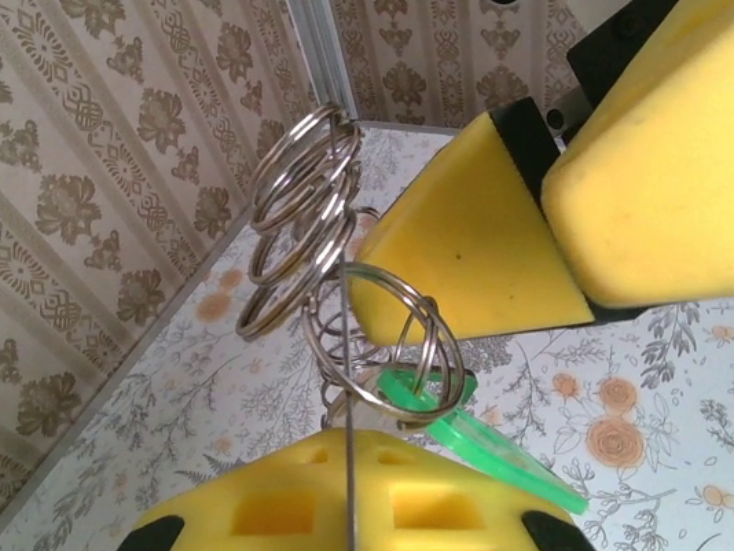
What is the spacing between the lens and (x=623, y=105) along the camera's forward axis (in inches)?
2.16

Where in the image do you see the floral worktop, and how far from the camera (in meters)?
(668,477), 0.390 meters

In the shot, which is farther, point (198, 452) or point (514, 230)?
point (198, 452)

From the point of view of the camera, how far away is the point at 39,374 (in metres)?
0.501

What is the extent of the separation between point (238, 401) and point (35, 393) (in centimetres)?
19.9

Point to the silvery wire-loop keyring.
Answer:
[342,155]

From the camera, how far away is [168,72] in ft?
1.827

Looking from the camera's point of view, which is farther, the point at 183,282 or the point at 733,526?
the point at 183,282

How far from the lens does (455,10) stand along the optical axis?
0.648 meters

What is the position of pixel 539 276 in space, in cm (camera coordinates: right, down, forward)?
(3.8, 0.0, 12.1)

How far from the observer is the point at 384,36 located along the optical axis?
719mm

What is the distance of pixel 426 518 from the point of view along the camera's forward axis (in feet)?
0.246

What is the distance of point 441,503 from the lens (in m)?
0.074

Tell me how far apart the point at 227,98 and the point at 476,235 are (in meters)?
0.596

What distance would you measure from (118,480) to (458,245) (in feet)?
1.539

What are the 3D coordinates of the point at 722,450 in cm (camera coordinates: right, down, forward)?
(25.3, 12.4, 39.4)

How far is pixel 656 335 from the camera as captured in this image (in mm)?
461

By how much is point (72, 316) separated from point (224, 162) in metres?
0.260

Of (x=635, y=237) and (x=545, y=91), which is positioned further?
(x=545, y=91)

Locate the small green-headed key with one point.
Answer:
(490, 444)
